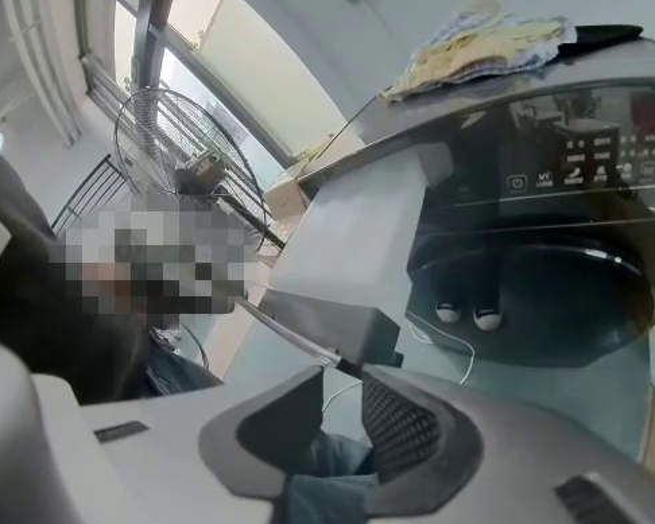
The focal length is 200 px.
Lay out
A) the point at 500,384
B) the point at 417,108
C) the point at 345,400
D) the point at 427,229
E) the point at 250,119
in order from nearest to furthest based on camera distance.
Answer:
1. the point at 417,108
2. the point at 427,229
3. the point at 500,384
4. the point at 345,400
5. the point at 250,119

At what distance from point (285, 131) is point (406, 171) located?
5.740 feet

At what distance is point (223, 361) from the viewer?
193.2 centimetres

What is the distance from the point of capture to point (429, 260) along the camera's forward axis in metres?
0.272

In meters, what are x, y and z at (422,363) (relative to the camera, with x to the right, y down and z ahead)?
(0.422, 0.455, 0.795)

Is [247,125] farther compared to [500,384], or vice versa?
[247,125]

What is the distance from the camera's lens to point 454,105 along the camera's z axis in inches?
5.36

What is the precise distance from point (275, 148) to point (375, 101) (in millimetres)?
1536

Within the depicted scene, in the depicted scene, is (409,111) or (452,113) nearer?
(452,113)

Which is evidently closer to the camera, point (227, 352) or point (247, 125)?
point (247, 125)

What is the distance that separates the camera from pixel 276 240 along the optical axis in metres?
0.988

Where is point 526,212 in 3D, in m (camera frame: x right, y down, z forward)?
(0.201, -0.053, 0.151)

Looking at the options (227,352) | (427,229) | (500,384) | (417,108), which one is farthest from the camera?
(227,352)

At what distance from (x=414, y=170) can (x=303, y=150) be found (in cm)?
173.9

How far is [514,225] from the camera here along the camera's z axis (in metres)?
0.170

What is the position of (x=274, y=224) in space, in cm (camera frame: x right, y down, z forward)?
(-45.9, -32.5, 171.7)

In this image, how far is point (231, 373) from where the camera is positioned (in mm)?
1727

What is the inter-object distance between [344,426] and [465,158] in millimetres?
1098

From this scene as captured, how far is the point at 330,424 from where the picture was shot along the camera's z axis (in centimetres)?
85.3

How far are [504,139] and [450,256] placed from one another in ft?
0.522

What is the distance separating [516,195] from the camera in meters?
0.146

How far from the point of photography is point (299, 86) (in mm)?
1141

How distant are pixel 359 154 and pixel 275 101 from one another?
5.327ft
